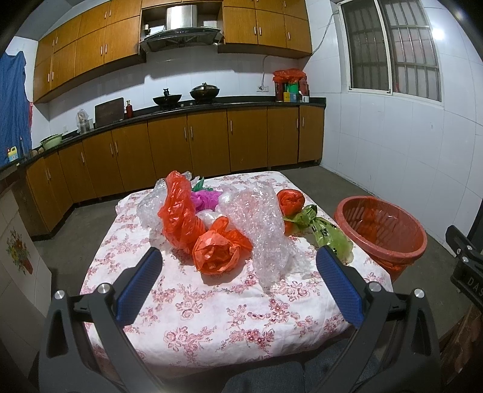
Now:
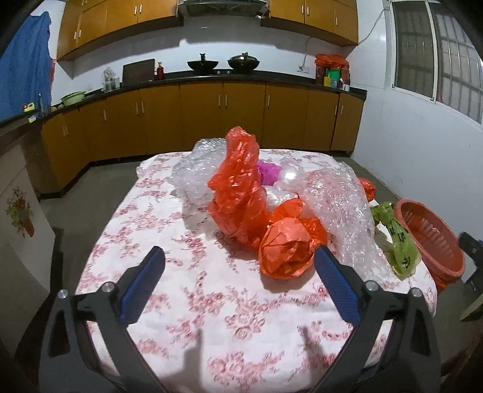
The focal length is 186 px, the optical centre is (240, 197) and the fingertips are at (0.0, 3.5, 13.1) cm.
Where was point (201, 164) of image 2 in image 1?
[152, 201]
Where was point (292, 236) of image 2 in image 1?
[209, 242]
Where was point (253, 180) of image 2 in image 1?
[184, 208]
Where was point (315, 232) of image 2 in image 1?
[237, 239]
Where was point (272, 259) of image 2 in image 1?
[199, 259]
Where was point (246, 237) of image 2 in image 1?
[188, 248]
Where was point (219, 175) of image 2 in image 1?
[163, 208]
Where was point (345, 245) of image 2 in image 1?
[257, 246]
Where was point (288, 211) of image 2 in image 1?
[214, 226]
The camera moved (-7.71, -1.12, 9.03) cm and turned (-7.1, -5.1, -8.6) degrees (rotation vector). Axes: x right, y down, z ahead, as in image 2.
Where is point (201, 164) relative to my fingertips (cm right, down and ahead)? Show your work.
Match in image 1: (152, 201)
Lens distortion: too large to triangulate
Depth by eye: about 22.7 cm
Right of the camera: about -4.9 cm
Down from the camera: about -4.2 cm
From the fingertips = (right, down, depth) - fingertips = (-4.9, -4.2, 22.7) - (0.0, 3.5, 13.1) = (-4.9, -7.7, 9.6) cm
Would closing now pinch that exact spot? no
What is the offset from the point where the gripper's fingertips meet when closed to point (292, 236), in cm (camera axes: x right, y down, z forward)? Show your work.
Match in image 1: (209, 242)
Lens distortion: small
Corrected for the turn = (209, 242) rotated by (7.1, 5.1, 8.6) degrees = (222, 214)
Disparity in x = 222 - 292 = -70 px
Pixels from centre = 222 - 240 = -18 px
Depth = (focal length * move right - pixels from centre * move ahead) / disparity = (186 * (-7.71) - (-18) * 9.03) / (-70) = (-1434.06 - (-162.54)) / (-70) = -1271.52 / (-70) = 18.2 cm
Right of the camera: about 5.2 cm
Down from the camera: about 3.9 cm
From the fingertips = (right, down, depth) - fingertips = (5.2, 3.9, 18.2) - (0.0, 3.5, 13.1) = (5.2, 0.4, 5.1) cm
Would closing now pinch that exact spot? no
